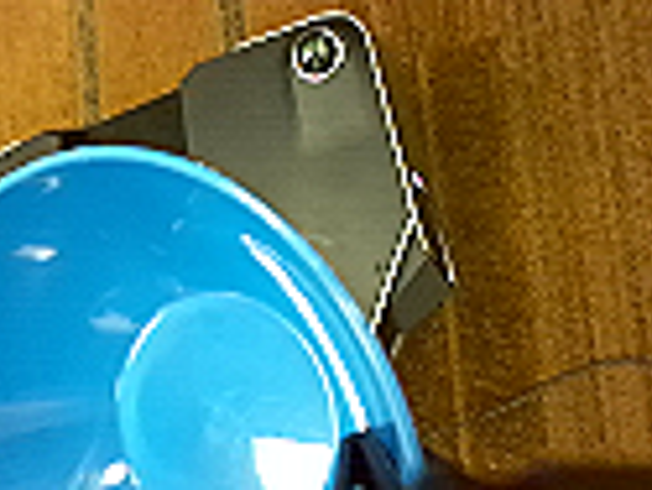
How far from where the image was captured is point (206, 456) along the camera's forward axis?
0.175 m

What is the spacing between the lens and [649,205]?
0.641m

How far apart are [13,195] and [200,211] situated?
2.53 inches

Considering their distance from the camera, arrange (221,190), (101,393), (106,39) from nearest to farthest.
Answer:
(221,190) < (101,393) < (106,39)

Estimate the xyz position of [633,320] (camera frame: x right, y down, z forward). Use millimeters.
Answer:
(407, 101, 641)

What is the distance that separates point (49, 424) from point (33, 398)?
0.012 metres

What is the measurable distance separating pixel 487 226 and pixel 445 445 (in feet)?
1.070

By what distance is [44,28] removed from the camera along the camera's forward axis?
0.950 meters

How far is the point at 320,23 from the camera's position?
474 mm

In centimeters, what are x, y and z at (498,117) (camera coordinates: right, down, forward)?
(24.7, -18.4, 68.9)

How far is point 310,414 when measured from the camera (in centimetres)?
16.5

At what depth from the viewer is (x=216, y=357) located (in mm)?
179

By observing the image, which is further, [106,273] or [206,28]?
[206,28]

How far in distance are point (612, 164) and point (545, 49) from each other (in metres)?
0.186

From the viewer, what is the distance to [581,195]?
0.660 metres

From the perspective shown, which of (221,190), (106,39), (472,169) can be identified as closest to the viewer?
(221,190)

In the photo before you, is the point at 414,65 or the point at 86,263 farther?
the point at 414,65

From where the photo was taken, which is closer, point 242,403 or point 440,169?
point 242,403

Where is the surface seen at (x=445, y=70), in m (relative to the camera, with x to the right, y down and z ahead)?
(0.178, -0.261, 0.710)

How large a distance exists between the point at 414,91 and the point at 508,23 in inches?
6.20

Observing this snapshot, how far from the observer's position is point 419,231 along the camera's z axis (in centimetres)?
42.1

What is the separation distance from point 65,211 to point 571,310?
0.661 metres

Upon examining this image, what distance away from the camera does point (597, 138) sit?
25.88 inches
